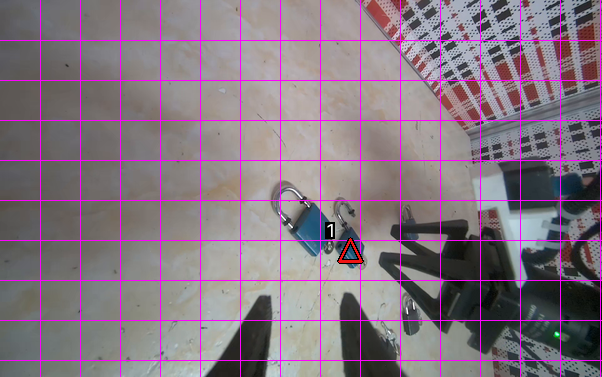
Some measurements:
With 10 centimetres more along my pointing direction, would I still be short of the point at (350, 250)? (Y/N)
Y.

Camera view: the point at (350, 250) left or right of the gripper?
Right.

